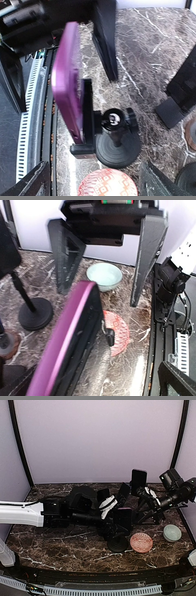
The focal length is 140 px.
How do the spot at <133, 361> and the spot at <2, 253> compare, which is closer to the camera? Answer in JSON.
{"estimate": "spot at <2, 253>"}
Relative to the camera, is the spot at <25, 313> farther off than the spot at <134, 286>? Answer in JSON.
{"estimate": true}
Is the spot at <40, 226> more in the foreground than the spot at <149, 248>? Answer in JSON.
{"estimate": false}
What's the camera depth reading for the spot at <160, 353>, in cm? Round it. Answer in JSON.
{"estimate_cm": 33}
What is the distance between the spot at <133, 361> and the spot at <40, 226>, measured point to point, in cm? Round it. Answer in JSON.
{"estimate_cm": 69}
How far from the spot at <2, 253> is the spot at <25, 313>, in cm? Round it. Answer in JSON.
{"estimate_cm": 23}
